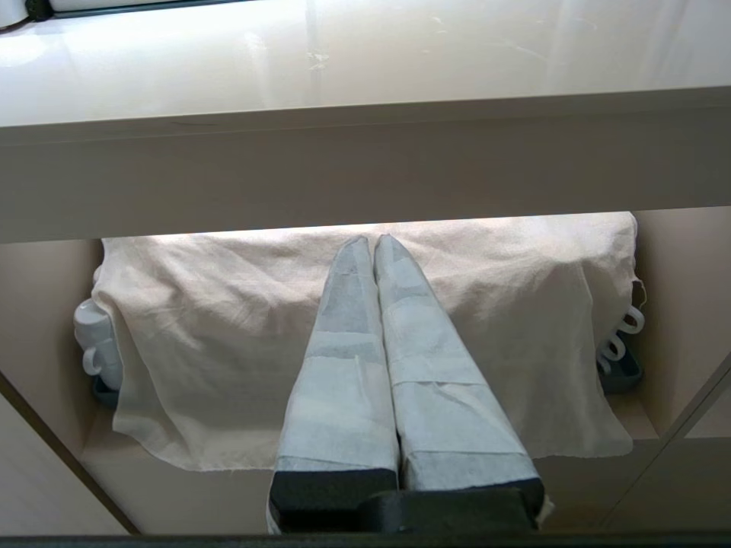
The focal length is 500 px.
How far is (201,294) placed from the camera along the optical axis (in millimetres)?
639

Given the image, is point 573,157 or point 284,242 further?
point 284,242

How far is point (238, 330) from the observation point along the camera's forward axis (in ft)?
2.108

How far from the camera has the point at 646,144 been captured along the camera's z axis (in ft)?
1.202

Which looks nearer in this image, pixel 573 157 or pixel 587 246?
pixel 573 157

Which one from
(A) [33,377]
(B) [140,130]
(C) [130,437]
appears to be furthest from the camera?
(C) [130,437]

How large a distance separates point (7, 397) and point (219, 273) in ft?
0.916

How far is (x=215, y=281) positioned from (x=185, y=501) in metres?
0.363

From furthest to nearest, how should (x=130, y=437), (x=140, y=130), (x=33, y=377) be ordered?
(x=130, y=437) > (x=33, y=377) > (x=140, y=130)

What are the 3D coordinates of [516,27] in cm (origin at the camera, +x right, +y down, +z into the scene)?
(12.9, -21.2, 43.9)

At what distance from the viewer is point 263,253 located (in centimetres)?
66.3

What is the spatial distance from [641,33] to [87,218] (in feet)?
1.537

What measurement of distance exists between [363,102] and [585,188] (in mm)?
185

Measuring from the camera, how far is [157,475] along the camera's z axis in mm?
688

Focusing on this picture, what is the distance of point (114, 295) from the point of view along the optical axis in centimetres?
63.0

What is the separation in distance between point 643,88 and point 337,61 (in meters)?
0.214

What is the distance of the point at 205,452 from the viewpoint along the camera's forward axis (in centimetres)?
66.4

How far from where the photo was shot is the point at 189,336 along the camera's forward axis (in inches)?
25.28

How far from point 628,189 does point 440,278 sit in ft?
0.905

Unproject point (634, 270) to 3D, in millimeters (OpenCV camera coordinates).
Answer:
(372, -4, 717)

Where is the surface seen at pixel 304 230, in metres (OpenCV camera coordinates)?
(-0.084, -0.058, 0.670)

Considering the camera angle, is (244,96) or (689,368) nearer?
(244,96)

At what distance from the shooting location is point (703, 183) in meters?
0.397
